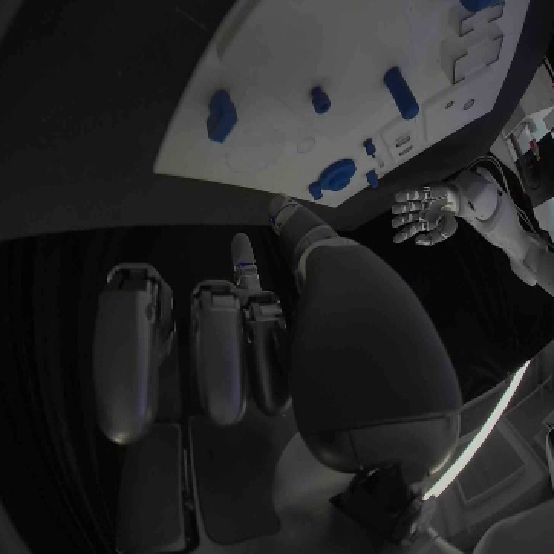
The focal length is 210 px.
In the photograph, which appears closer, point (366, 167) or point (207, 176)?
point (207, 176)

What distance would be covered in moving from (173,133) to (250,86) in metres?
0.07

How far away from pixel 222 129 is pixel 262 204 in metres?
0.20

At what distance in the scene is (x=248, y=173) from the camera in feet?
0.76

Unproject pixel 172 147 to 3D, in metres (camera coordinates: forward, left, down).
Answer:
(0.154, 0.093, -0.089)

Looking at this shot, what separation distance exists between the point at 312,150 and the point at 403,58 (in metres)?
0.14

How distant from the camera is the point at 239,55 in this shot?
9.4 centimetres

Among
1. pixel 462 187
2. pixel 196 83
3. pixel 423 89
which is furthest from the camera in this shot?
pixel 462 187

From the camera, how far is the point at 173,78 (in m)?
0.11

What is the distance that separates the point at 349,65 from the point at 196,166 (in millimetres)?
157

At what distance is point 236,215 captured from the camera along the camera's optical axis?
1.073ft

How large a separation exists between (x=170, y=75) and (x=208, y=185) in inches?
5.12

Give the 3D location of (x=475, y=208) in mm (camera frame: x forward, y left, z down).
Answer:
(299, -416, -114)

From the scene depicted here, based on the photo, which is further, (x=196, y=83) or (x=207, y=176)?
(x=207, y=176)

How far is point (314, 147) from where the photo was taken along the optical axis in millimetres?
227

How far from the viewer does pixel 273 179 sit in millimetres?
263

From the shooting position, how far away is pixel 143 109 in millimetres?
117

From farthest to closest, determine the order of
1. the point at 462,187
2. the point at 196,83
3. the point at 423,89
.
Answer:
the point at 462,187, the point at 423,89, the point at 196,83

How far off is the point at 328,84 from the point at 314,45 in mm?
37

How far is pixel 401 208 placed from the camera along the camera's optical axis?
14.21 inches

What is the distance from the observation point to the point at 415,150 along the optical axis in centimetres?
28.8

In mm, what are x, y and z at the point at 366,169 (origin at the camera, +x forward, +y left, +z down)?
(323, -157, -153)

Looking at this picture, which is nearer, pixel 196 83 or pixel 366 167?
pixel 196 83
